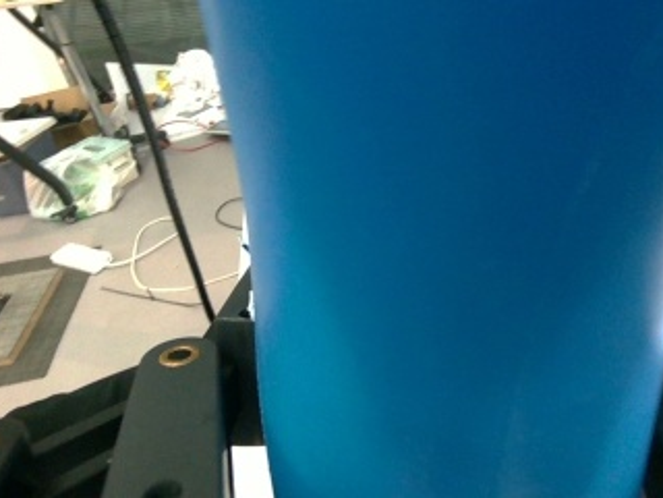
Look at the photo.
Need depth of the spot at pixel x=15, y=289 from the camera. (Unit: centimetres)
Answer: about 156.8 centimetres
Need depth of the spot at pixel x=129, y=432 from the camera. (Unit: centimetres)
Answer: about 6.0 centimetres
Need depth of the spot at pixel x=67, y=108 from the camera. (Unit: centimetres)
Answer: about 245.0 centimetres
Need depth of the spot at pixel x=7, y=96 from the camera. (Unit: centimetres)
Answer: about 269.8 centimetres
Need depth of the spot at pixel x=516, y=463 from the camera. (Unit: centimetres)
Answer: about 5.2 centimetres
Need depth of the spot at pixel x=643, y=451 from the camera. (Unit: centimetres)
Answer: about 5.7 centimetres
